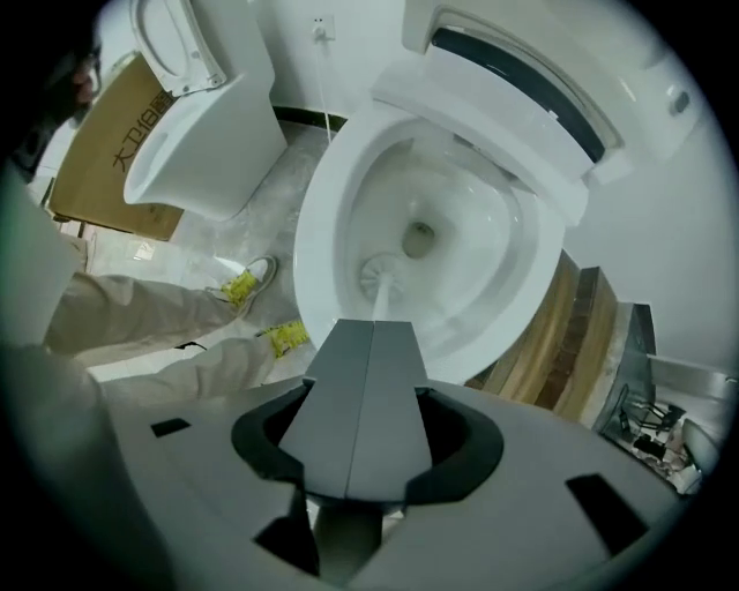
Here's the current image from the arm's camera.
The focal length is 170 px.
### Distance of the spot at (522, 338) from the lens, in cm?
~53.4 centimeters.

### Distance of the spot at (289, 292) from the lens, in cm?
~60.6 centimeters.

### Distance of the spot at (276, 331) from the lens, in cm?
~48.5 centimeters.

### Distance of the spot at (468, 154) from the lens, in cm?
~25.1 centimeters.

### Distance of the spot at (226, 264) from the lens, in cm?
~60.6 centimeters.

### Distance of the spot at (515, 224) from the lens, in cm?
~27.0 centimeters.

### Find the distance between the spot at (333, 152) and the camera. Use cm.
~19.9 centimeters.

